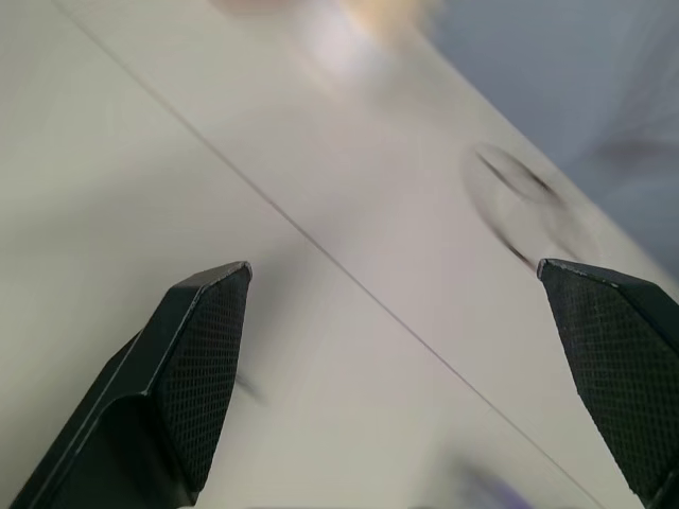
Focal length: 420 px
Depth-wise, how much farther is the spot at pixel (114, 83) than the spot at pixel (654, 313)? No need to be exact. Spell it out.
Eight inches.
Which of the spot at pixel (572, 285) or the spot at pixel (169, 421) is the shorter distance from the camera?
The spot at pixel (169, 421).
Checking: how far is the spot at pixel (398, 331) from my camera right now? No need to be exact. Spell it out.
Twelve inches.
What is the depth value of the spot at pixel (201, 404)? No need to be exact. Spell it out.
Three inches.
